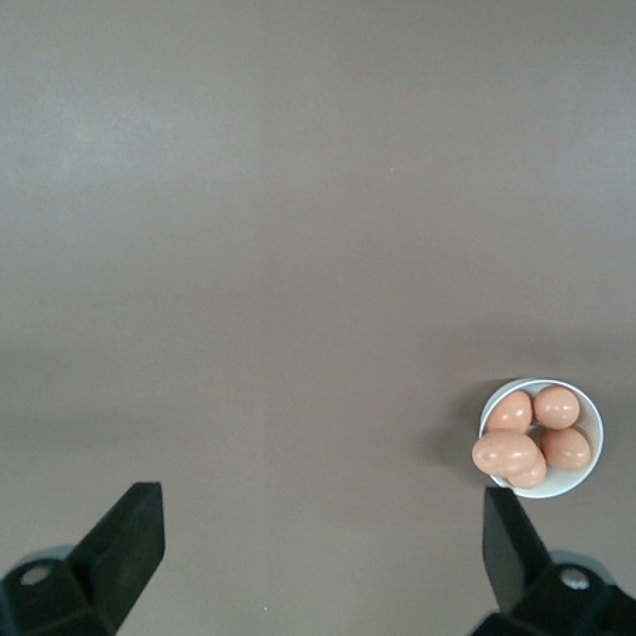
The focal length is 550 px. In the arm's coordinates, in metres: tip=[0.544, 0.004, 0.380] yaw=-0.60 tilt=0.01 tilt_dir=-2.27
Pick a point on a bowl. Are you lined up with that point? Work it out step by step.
Bowl: at (561, 489)
Going straight down, the gripper lands at: (349, 311)
Error right in the image ≈ 0.203 m
Error up in the image ≈ -0.173 m
Image right, in the arm's axes = (cos(yaw), sin(yaw)) = (cos(-0.60), sin(-0.60)) = (0.825, -0.565)
Image up, in the arm's axes = (-sin(yaw), cos(yaw)) = (0.565, 0.825)
Move = error right · image right + error up · image up = 0.203 · (0.825, -0.565) + (-0.173) · (0.565, 0.825) = (0.070, -0.257) m
Target = tip + move = (0.544, 0.004) + (0.070, -0.257) = (0.614, -0.253) m
Distance to move = √(0.070² + (-0.257)²) = 0.266 m
Lined up (within 0.02 m)? 0.266 ≥ 0.02, so no
